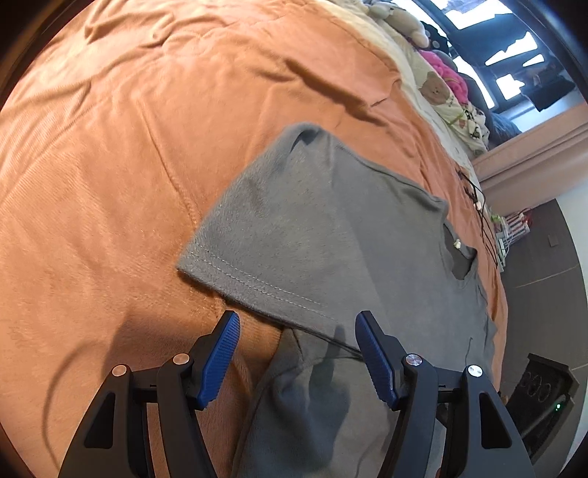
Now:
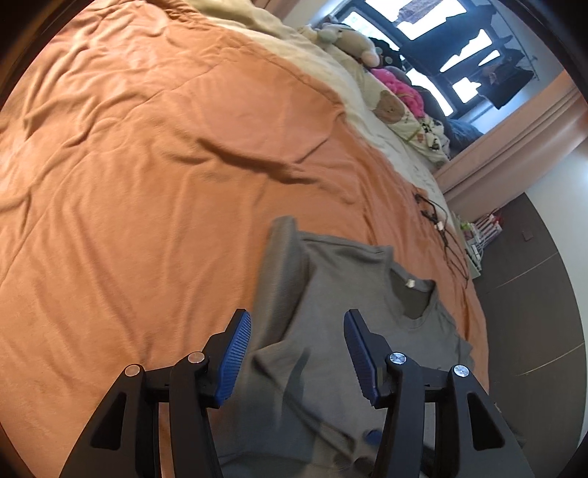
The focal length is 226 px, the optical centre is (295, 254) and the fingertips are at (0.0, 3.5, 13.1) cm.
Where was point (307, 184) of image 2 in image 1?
[377, 125]
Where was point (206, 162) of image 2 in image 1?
[290, 82]
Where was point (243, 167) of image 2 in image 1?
[323, 94]
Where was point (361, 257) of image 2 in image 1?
[423, 201]
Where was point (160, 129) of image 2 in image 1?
[244, 47]
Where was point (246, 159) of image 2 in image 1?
[329, 87]
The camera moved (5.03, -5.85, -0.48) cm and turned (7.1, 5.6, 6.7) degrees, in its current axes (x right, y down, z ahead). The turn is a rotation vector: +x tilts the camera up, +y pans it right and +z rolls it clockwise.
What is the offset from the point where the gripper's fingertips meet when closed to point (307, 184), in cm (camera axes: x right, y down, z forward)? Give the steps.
Match in image 1: (377, 125)
Lens distortion: too large to triangulate
Depth: about 29.4 cm
Right of the camera: about 1.5 cm
Down from the camera: about -9.4 cm
Offset = (right, down, depth) - fingertips = (1.5, -9.4, 29.4) - (0.0, 3.5, 13.1) = (1.5, -12.9, 16.3) cm
Would the fingertips close on that exact spot? no
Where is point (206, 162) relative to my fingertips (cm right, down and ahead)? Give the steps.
Match in image 1: (290, 82)
Lens distortion: too large to triangulate
Depth: about 21.4 cm
Right of the camera: about -9.5 cm
Down from the camera: about -9.8 cm
Offset = (right, down, depth) - fingertips = (-9.5, -9.8, 21.4) - (0.0, 3.5, 13.1) = (-9.5, -13.3, 8.3) cm
Would the fingertips close on that exact spot? no
